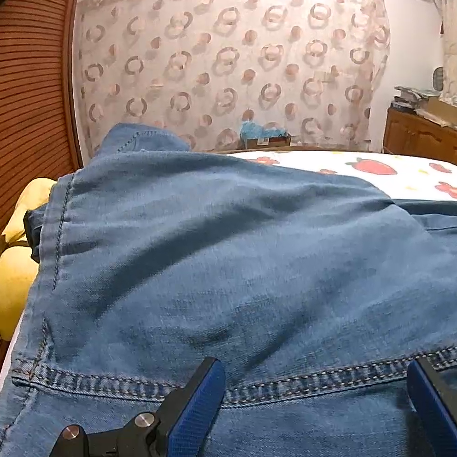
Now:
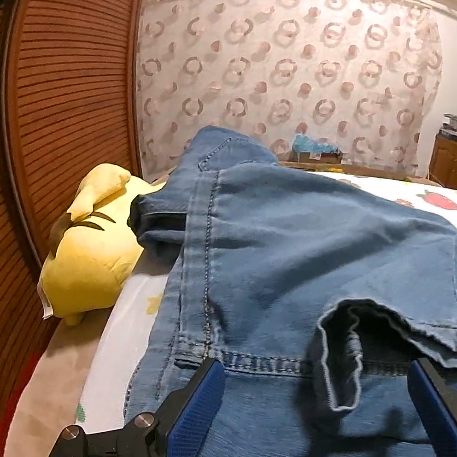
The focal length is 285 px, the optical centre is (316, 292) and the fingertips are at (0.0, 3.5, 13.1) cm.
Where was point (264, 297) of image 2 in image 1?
[92, 305]
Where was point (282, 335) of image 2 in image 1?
[107, 348]
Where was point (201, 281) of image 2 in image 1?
[47, 294]
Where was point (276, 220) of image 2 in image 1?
[130, 212]
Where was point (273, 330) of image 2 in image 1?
[101, 343]
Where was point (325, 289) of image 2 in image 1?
[164, 285]
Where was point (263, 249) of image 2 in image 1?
[110, 248]
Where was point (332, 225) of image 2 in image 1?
[192, 205]
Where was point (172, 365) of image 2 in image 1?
[11, 383]
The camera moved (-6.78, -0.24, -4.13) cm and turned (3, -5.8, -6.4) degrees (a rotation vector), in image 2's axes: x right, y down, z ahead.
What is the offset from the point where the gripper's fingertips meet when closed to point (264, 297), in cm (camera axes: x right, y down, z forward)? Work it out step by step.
Match in image 1: (92, 305)
Lens distortion: too large to triangulate
Estimated depth ~ 16.1 cm
Right of the camera = (x - centre x) * depth / focal length = (264 - 316) * 16.1 / 285 = -2.9 cm
Down from the camera = (y - centre y) * depth / focal length = (297 - 292) * 16.1 / 285 = 0.3 cm
Offset = (right, down, depth) - fingertips = (-2.9, 0.3, 16.1) - (0.0, 3.5, 13.1) = (-2.9, -3.2, 3.0) cm
If I closed now, would that point be between the fingertips? no
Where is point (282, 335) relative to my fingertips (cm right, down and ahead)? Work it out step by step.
Match in image 1: (107, 348)
Lens distortion: too large to triangulate
Estimated depth ~ 15.1 cm
Right of the camera = (x - centre x) * depth / focal length = (282 - 316) * 15.1 / 285 = -1.8 cm
Down from the camera = (y - centre y) * depth / focal length = (335 - 292) * 15.1 / 285 = 2.3 cm
Offset = (right, down, depth) - fingertips = (-1.8, 2.3, 15.1) - (0.0, 3.5, 13.1) = (-1.8, -1.2, 2.0) cm
If I closed now, would that point be between the fingertips? no
